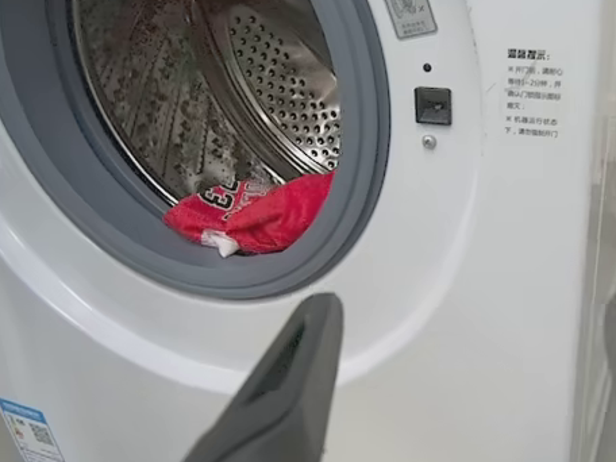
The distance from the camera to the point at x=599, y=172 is 0.353 metres.
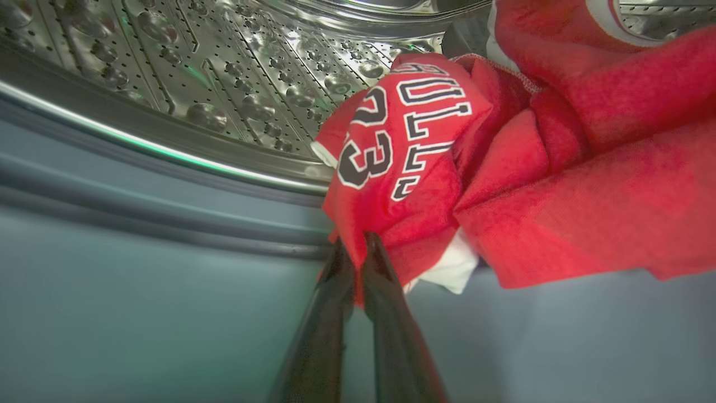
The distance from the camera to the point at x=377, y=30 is 0.282 metres.
